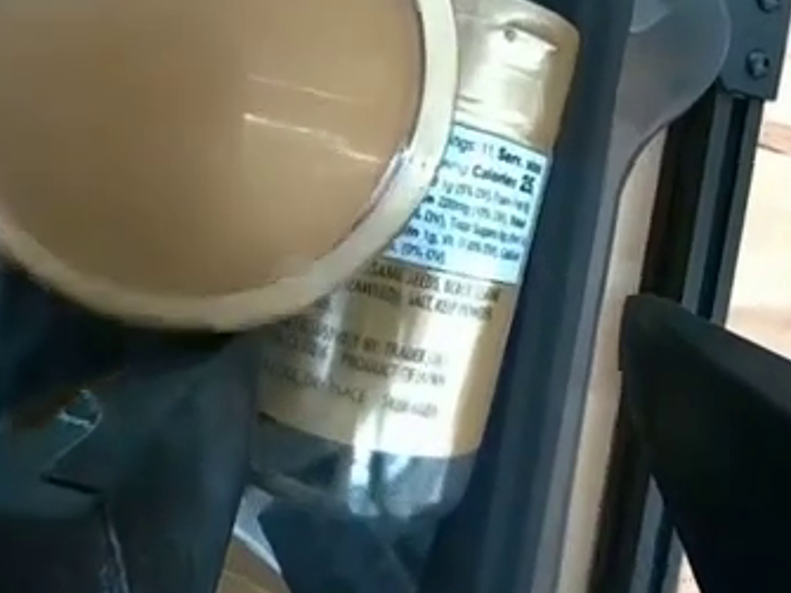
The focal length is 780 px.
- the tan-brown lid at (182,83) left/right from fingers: left by 32 millimetres
